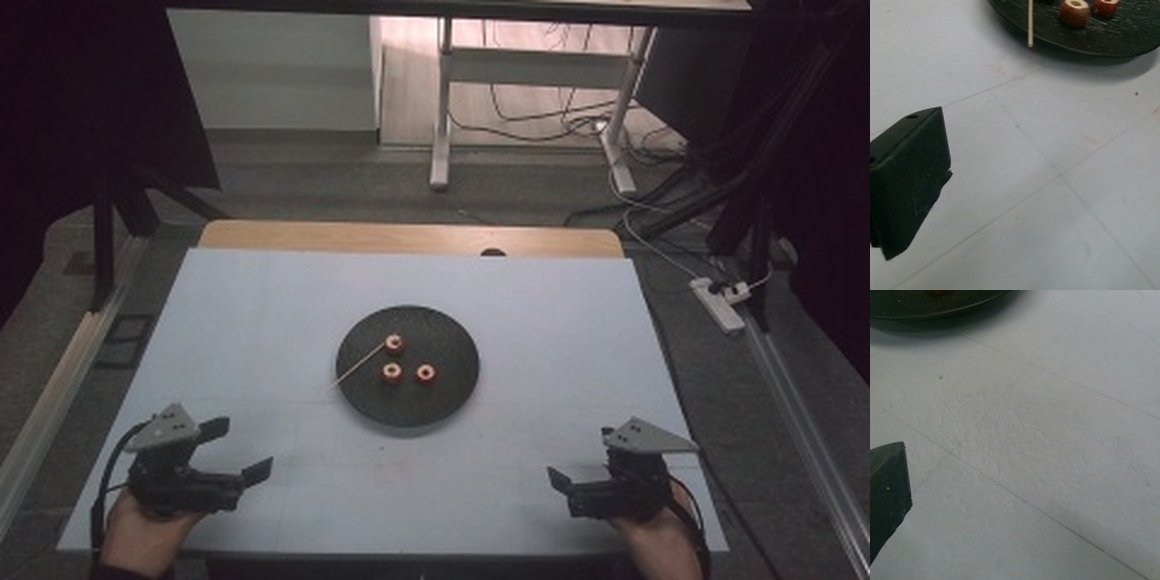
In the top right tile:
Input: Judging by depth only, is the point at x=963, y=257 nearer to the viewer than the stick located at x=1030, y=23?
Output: yes
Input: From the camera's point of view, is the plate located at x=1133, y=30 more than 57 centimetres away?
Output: no
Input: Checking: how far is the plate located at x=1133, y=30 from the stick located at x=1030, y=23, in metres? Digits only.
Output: 0.120
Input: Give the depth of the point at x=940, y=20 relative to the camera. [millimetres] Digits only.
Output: 262
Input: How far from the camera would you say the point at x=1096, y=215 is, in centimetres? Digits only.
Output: 16.7
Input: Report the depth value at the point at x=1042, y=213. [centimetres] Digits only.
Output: 16.4
